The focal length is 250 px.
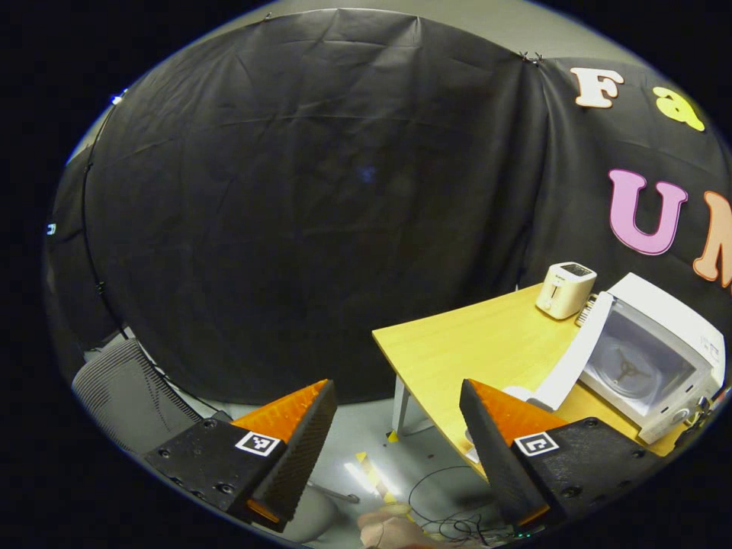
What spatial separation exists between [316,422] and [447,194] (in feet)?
2.42

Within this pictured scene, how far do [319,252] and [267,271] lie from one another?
0.16m

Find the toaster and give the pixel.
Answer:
(565, 288)

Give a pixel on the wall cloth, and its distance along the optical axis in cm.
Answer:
(309, 191), 59.1 cm

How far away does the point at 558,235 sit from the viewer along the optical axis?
2.391 feet

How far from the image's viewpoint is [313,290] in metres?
0.72

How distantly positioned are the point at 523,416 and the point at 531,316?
0.68 metres

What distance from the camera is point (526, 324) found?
1.866 feet

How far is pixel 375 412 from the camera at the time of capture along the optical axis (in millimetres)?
1047

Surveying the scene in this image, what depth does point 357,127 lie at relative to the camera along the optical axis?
1.761 ft

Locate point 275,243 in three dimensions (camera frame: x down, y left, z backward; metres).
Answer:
(-0.096, 0.249, -0.633)

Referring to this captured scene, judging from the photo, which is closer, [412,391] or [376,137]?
[412,391]

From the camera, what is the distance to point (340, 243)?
2.216 feet

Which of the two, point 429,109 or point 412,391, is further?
point 429,109

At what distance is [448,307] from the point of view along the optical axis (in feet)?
2.86

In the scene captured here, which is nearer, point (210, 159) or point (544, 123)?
point (210, 159)

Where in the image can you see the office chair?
[118,393]

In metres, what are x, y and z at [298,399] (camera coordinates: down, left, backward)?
(0.078, 0.040, -0.115)

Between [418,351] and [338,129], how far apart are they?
657 mm

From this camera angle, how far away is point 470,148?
0.62 m
